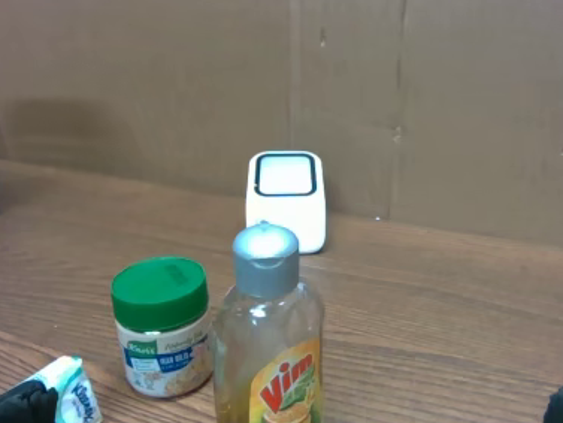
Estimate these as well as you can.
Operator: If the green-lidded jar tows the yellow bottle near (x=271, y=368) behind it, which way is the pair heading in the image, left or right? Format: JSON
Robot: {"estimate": "left"}
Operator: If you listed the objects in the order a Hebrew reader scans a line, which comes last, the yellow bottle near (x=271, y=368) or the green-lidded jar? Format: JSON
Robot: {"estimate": "the green-lidded jar"}
